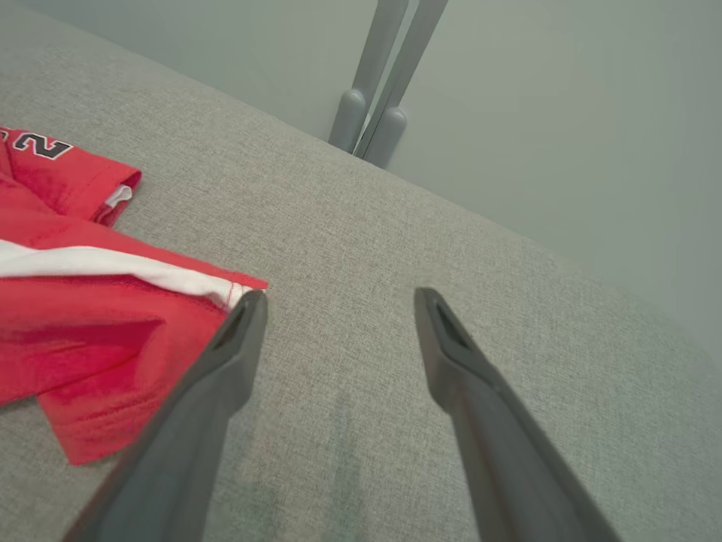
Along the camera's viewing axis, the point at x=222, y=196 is 0.242 meters out.
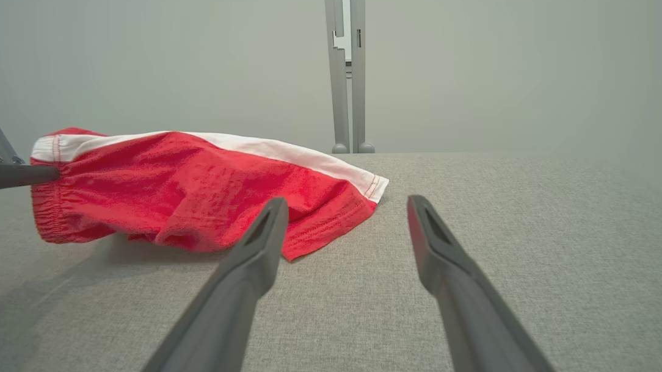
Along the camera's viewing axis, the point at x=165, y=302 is 0.235 meters out.
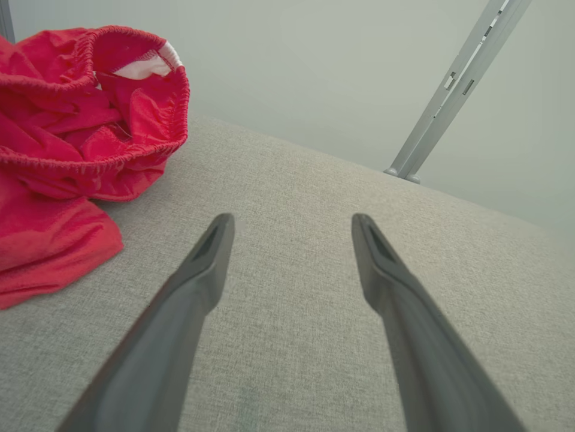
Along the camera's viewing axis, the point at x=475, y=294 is 0.284 meters out.
